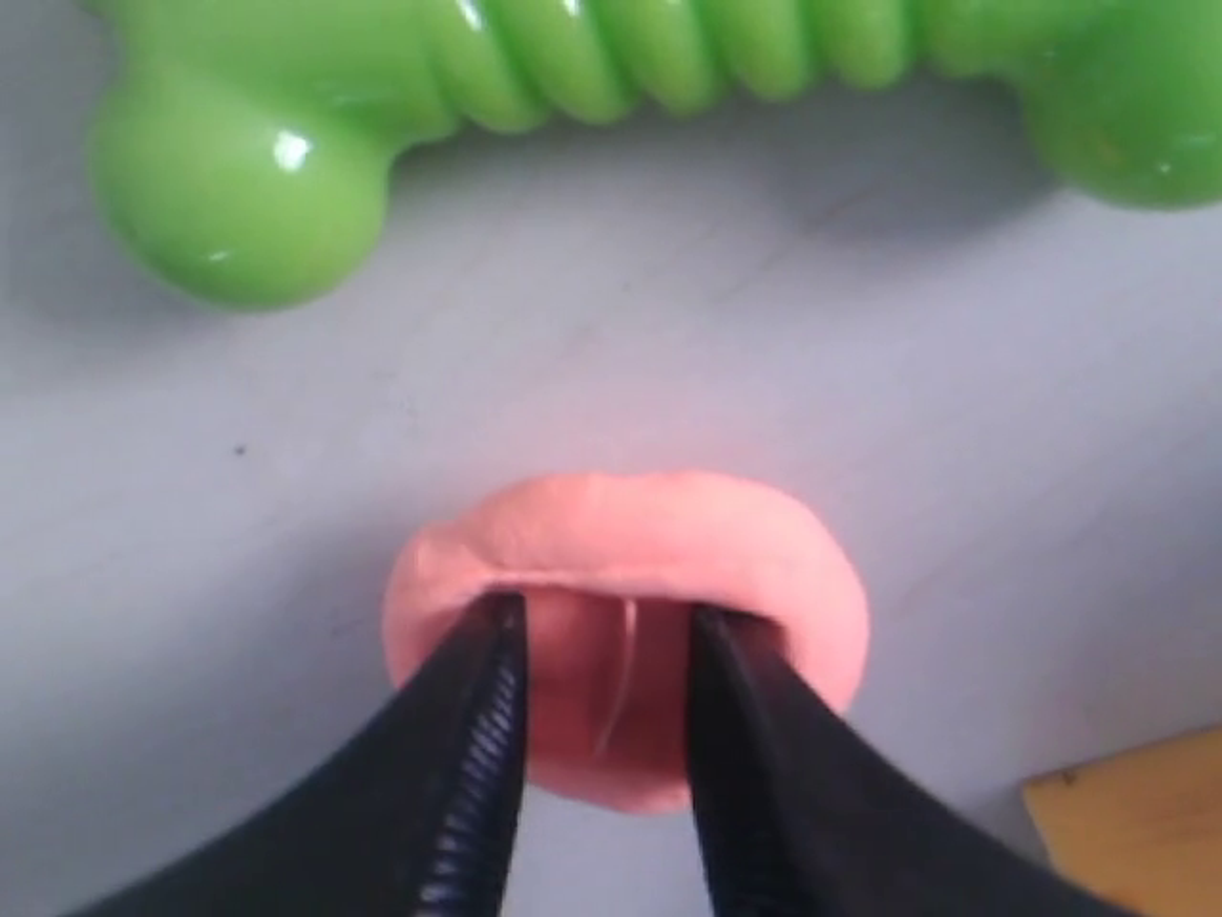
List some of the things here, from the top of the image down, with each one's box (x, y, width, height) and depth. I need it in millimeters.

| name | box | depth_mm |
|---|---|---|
| green bone toy | [92, 0, 1130, 309] | 93 |
| orange wooden block | [1023, 730, 199, 187] | 136 |

